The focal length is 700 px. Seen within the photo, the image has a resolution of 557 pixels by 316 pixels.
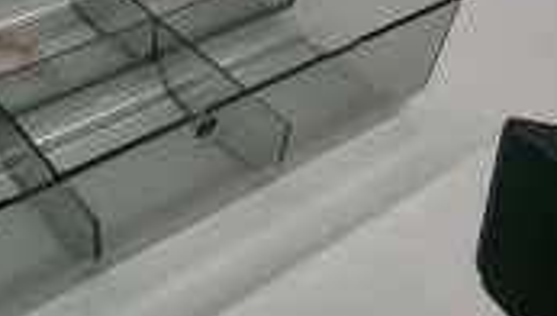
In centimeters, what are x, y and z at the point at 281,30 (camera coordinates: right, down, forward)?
(0.0, -4.5, 25.6)

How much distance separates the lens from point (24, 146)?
17.7 cm

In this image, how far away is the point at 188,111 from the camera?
0.22 metres

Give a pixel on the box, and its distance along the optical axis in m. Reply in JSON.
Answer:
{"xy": [85, 72], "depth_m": 0.213}

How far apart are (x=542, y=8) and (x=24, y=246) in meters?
0.24

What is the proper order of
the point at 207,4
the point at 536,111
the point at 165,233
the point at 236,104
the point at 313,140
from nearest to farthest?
the point at 236,104
the point at 165,233
the point at 313,140
the point at 207,4
the point at 536,111

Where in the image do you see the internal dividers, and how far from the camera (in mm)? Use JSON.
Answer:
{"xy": [1, 124], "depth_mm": 184}

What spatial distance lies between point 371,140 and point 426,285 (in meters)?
0.06

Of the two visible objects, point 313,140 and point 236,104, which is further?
point 313,140

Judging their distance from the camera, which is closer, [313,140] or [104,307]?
[104,307]

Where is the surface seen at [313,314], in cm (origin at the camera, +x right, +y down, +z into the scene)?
(0.8, 3.9, 17.9)

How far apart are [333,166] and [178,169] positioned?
6.6 cm

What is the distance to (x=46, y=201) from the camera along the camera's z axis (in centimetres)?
13.7

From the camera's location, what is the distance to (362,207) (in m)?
0.21

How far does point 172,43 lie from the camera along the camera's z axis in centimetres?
21.5

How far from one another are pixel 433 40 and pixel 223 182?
0.08m

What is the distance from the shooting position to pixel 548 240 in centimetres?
9.5

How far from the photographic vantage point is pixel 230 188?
0.635 feet

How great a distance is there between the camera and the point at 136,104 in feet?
0.72
